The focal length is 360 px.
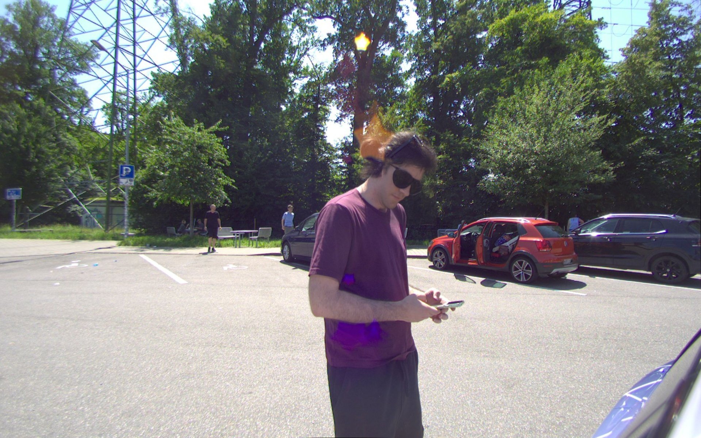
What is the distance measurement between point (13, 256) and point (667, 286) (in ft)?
62.6

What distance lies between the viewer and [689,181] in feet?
65.4

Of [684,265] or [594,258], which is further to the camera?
[594,258]

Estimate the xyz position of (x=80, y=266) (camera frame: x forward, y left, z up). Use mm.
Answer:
(10351, 7586, -1410)

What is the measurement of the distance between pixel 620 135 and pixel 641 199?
533 cm

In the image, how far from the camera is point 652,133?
20803mm

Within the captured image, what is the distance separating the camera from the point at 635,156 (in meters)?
19.8

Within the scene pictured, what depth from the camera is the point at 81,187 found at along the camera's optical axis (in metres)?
39.3

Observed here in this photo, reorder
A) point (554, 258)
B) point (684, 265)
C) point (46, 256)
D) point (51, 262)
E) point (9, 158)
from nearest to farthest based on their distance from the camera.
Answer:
point (554, 258)
point (684, 265)
point (51, 262)
point (46, 256)
point (9, 158)

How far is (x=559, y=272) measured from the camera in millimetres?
8005

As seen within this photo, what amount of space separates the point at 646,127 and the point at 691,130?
3788mm

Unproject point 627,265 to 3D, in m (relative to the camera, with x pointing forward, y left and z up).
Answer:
(9.06, -7.03, -1.22)

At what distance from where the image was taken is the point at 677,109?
24.1m

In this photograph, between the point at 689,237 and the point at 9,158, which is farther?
the point at 9,158

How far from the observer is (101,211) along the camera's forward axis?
37.3 m

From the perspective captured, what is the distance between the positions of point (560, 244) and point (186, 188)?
16121 mm

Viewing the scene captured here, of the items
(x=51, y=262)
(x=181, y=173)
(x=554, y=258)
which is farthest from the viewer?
(x=181, y=173)

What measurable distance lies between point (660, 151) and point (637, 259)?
13844 millimetres

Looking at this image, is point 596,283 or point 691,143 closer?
point 596,283

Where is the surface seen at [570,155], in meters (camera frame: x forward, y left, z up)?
(16.12, -10.00, 2.53)

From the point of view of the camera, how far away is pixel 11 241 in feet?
60.3

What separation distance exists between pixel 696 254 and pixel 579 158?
8.18 m

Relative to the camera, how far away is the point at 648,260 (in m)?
8.65
